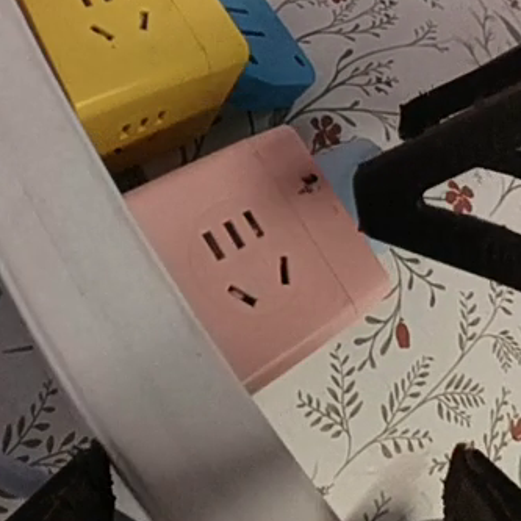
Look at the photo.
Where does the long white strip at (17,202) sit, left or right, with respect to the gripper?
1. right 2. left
2.
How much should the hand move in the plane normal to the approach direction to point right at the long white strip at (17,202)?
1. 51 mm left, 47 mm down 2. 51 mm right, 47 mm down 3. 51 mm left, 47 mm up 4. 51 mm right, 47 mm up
3.
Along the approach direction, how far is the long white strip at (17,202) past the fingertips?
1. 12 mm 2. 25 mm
2.
